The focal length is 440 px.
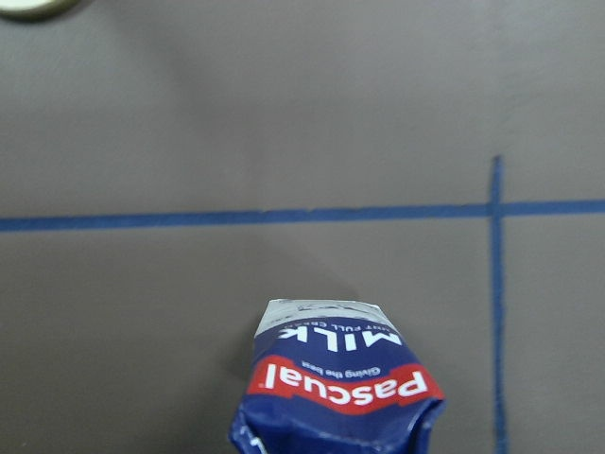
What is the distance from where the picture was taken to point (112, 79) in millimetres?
314

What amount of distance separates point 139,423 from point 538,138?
0.351m

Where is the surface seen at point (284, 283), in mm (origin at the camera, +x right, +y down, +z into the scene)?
(-14, 38, 314)

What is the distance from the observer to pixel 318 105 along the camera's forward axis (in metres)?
0.316

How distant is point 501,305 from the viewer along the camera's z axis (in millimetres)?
316

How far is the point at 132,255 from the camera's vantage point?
313 mm

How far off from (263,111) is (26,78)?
0.171m

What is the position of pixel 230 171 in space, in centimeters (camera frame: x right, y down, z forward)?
(-5.2, -4.1, 31.5)

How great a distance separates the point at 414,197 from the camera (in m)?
0.316

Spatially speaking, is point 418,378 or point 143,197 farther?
point 143,197

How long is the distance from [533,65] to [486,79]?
0.036 m

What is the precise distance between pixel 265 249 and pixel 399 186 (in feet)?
0.348

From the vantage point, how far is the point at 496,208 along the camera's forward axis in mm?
316

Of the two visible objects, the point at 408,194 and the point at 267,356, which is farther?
the point at 408,194

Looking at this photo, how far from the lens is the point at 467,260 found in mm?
316

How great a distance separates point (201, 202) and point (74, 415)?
176 mm

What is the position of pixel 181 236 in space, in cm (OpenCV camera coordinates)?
(-8.6, 0.5, 31.4)

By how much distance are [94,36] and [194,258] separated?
175mm

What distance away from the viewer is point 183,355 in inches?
12.30

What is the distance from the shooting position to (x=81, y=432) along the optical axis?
0.311m

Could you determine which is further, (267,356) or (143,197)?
(143,197)
